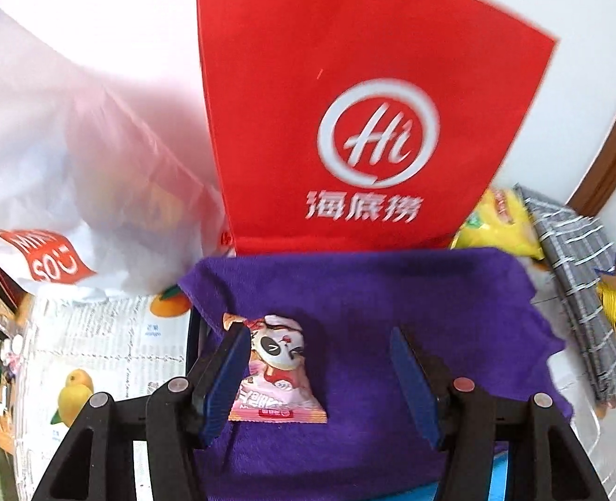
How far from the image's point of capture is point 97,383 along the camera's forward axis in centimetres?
19.8

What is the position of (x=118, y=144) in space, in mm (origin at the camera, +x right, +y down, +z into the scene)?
(-137, -77, 165)

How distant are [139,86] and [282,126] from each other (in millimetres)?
183

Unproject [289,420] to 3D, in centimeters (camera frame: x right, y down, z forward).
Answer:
(-1.5, 12.7, 18.8)

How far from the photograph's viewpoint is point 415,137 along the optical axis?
0.587ft

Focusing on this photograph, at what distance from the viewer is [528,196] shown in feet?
1.19

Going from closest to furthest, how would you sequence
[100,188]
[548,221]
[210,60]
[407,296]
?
[210,60] < [100,188] < [407,296] < [548,221]

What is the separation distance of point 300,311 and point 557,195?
0.57 metres

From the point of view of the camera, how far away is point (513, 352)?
0.23 m

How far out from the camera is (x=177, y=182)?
9.04 inches

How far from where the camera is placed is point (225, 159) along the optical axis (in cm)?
18.5

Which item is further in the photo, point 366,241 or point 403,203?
point 366,241

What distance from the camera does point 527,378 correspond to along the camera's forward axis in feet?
0.67

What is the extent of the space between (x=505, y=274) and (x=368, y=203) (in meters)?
0.18

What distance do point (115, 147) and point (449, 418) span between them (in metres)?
0.23

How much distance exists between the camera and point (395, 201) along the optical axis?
226mm

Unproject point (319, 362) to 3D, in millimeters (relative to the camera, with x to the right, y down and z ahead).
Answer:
(9, 95, 232)

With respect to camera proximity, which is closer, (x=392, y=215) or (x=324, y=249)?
(x=392, y=215)

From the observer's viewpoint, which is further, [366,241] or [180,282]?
[366,241]

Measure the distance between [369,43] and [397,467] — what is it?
296 mm

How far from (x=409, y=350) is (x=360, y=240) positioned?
0.18m

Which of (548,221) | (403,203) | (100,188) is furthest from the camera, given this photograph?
(548,221)

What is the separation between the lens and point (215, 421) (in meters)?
0.07
